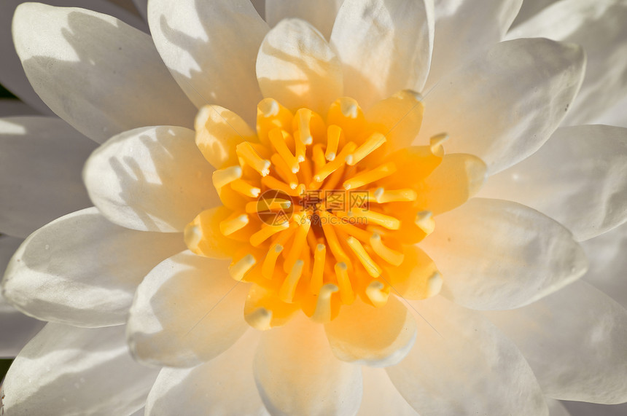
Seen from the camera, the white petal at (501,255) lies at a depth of 0.090 metres.
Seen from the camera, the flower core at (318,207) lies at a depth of 0.097 metres.
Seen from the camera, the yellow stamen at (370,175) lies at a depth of 0.095 metres.
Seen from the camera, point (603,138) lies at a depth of 0.092 metres.
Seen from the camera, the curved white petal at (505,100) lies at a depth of 0.090 metres.
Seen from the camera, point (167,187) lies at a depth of 0.092 metres.
